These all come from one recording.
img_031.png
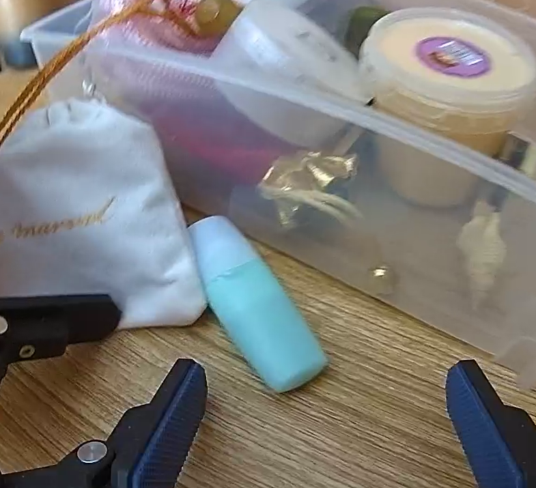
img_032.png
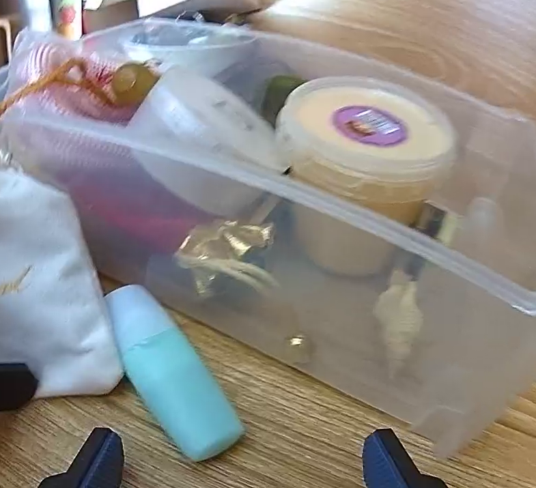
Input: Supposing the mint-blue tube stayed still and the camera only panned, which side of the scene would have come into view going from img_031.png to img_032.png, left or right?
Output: right
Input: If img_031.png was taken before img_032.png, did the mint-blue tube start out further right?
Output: yes
